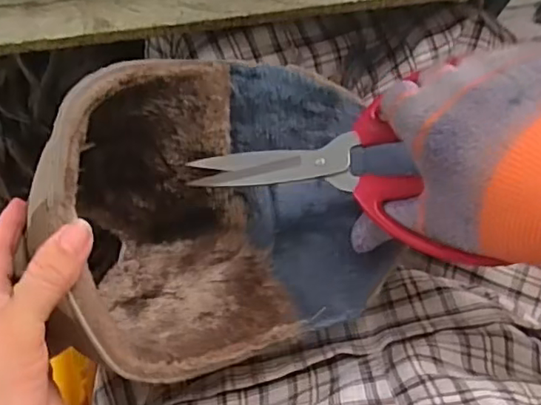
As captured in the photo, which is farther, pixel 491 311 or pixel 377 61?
pixel 377 61

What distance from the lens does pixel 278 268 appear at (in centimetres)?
33.5

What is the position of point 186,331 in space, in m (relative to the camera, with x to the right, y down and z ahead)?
(-0.044, 0.068, 0.304)

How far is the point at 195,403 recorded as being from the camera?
1.048ft

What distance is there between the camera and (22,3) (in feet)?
1.275

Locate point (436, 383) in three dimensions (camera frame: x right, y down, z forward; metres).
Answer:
(0.069, 0.076, 0.244)

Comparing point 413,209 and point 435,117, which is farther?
point 413,209

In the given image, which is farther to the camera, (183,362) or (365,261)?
(365,261)

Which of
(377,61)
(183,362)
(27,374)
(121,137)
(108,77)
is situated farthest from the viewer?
(377,61)

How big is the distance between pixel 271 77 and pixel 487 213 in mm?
148

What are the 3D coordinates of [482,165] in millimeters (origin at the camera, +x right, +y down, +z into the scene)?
(88, -15, 247)

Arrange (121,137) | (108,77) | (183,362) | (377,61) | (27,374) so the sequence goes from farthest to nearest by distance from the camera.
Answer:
(377,61)
(121,137)
(108,77)
(183,362)
(27,374)

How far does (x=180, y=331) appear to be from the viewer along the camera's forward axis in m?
0.306

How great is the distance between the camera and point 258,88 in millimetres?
338

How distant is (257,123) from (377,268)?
109mm

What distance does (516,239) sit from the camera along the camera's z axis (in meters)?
0.247

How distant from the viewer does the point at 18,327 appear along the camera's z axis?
0.242m

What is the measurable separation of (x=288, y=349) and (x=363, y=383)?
7.6cm

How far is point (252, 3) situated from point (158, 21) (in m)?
0.062

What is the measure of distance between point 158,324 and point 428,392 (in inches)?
5.83

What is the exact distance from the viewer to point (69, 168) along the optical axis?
285 millimetres

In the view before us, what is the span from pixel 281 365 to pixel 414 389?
0.312ft

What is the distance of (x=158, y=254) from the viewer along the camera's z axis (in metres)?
0.360
